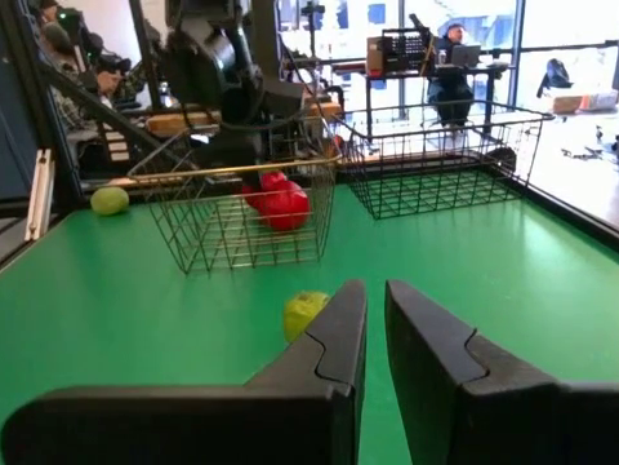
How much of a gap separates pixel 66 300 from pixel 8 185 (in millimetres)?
3186

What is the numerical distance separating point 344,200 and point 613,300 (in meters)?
0.40

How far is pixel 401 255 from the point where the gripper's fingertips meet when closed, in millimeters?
406

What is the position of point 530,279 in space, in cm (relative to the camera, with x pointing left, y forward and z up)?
(-23.5, 42.2, -5.0)

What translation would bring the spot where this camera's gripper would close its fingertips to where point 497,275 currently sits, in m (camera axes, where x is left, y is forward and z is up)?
(-0.184, 0.330, -0.028)

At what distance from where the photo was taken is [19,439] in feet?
0.12

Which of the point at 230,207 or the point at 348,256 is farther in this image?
the point at 230,207

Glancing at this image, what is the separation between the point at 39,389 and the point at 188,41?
34.3 centimetres

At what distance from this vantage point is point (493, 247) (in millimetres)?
494

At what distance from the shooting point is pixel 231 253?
54.5 cm

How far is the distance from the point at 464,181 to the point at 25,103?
0.73m

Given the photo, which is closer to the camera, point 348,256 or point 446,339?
point 446,339

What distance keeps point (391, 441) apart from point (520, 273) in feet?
0.84

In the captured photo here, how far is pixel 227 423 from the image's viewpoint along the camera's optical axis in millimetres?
34

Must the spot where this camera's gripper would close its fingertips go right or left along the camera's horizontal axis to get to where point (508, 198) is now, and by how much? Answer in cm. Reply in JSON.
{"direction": "right", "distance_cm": 28.8}

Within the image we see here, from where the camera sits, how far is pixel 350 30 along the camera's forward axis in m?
3.42

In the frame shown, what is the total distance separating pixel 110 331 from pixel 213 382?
147mm

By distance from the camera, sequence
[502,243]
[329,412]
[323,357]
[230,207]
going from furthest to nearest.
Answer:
1. [230,207]
2. [502,243]
3. [323,357]
4. [329,412]

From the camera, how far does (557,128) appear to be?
3737 millimetres

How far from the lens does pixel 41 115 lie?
706 millimetres

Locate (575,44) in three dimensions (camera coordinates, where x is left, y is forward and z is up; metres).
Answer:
(-2.448, 3.604, 1.729)

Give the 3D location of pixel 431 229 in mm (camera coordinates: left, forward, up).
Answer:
(-166, 556, 4)

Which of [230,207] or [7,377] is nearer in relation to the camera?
[7,377]

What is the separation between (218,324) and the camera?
1.374ft

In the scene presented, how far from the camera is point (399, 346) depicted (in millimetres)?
87

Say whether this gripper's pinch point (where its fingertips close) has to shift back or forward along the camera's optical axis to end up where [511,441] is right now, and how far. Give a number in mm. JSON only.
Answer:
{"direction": "back", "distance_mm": 65}

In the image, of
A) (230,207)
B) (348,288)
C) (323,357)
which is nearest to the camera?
(323,357)
